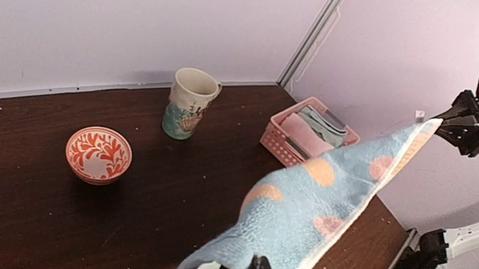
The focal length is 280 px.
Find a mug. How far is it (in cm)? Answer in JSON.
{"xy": [186, 117], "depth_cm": 56.3}
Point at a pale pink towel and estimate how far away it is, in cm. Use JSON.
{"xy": [297, 128], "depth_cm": 75.1}
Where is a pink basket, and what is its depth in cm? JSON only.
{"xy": [274, 136], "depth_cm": 68.7}
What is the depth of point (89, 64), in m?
0.573
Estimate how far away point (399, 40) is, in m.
0.760
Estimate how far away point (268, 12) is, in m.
0.783
